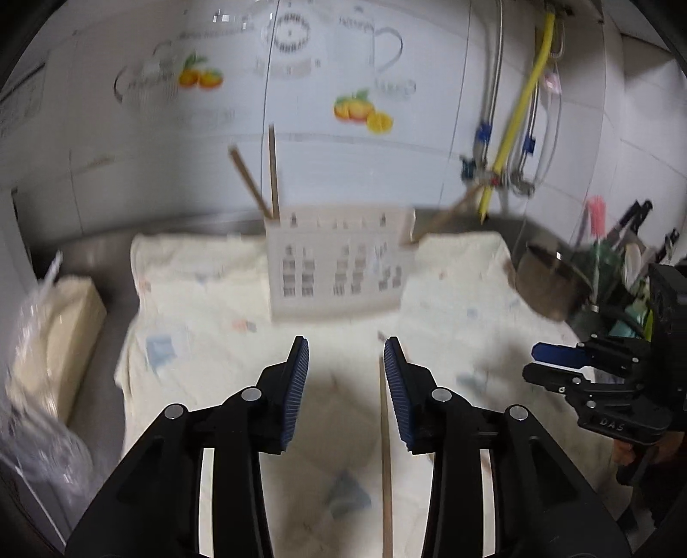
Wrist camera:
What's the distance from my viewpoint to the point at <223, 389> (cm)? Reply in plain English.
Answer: The point at <223, 389> sits 24.5 centimeters from the camera.
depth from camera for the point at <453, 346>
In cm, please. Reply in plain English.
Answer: Measured from the camera, the point at <453, 346> is 34.0 centimeters away.
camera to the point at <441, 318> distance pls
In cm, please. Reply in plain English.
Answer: The range from the camera to the point at <441, 318> is 38.7 centimeters.
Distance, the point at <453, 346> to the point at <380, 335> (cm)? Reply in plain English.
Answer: The real-world distance between the point at <453, 346> and the point at <380, 335> is approximately 10.6 centimeters.
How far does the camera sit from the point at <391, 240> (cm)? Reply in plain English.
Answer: The point at <391, 240> appears at a camera distance of 30.8 centimeters.
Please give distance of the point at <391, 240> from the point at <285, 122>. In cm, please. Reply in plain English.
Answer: Taking depth into account, the point at <391, 240> and the point at <285, 122> are 22.1 centimeters apart.
